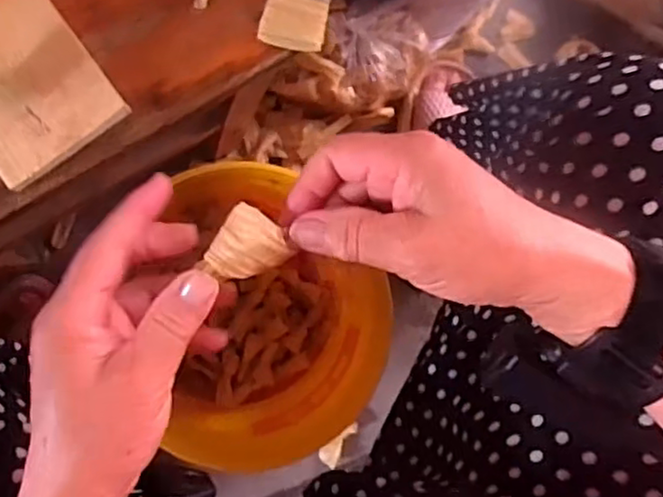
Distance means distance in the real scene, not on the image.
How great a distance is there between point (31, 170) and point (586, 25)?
77.9 cm

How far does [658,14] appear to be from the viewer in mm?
833

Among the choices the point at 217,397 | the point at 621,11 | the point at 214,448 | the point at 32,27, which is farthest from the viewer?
the point at 621,11

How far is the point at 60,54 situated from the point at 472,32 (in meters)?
0.623

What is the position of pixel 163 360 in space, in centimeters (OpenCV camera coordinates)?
(-7.0, 4.6, 27.1)

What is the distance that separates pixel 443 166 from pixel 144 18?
0.202 meters

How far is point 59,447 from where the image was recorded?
0.257 metres

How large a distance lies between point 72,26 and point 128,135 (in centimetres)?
7.2

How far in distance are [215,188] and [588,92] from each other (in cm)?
31.6

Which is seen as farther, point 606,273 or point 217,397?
point 217,397

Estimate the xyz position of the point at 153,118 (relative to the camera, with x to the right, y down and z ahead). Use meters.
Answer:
(-0.100, -0.073, 0.357)

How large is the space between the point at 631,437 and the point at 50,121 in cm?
35.1

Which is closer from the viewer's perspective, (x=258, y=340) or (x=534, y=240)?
(x=534, y=240)

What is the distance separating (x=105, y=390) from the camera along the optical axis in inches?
10.23

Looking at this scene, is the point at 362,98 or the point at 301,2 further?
the point at 362,98

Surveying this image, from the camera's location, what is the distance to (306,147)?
770 millimetres

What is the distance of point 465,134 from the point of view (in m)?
0.560

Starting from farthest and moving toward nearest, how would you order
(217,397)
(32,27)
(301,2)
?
1. (217,397)
2. (301,2)
3. (32,27)

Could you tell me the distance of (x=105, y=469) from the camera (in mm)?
260

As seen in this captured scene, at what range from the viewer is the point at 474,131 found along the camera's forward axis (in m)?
0.547

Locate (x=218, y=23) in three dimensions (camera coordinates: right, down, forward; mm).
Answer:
(-64, -128, 365)

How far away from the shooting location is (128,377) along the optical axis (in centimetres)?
26.3

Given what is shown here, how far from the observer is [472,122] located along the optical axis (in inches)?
21.32
